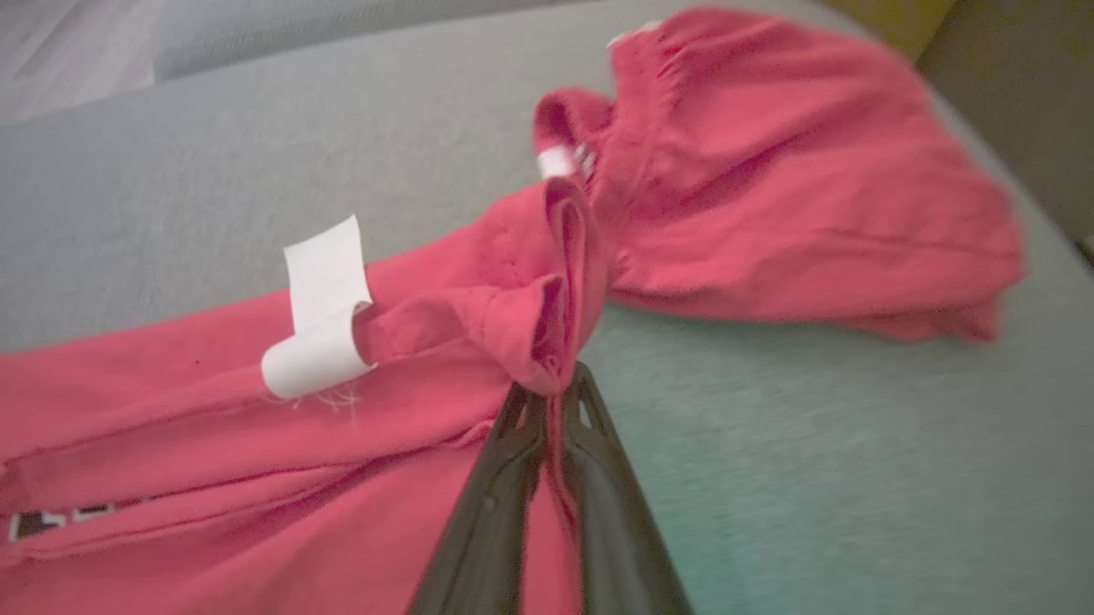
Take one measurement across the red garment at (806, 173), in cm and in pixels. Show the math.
Actual size ≈ 18.4 cm
Edges: (536, 144), (1004, 195)
Size in the image = sqrt((1004 - 536)^2 + (195 - 144)^2) = 471 px
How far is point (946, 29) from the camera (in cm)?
42.5
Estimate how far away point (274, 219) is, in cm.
19.3
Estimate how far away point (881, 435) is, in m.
0.146
